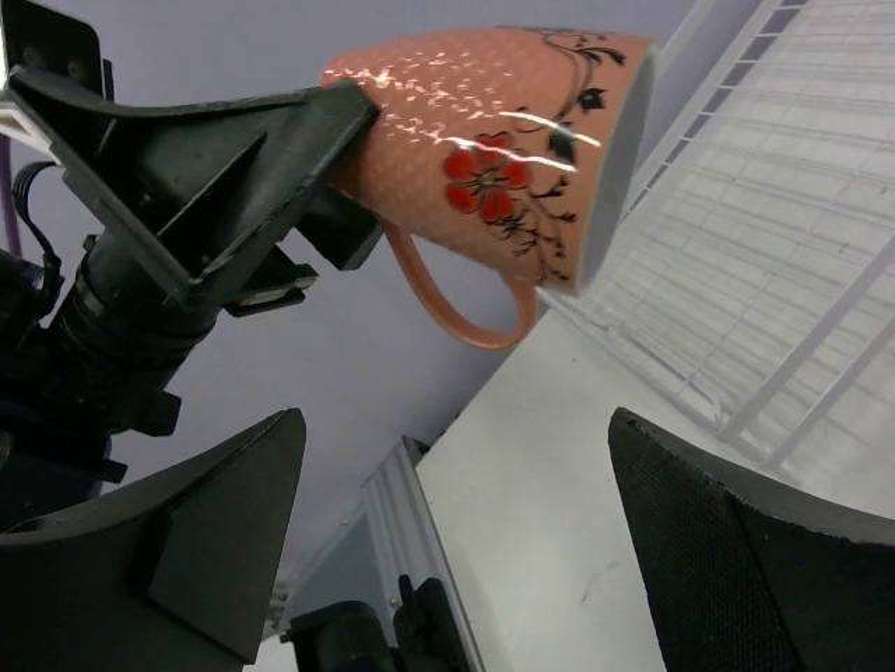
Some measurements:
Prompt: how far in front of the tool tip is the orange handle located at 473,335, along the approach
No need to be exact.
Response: 0.06 metres.

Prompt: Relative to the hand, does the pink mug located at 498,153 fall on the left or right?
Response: Right.

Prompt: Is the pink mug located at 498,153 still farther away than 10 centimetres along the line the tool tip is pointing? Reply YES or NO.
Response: NO.

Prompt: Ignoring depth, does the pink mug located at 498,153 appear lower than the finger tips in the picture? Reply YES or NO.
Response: NO.

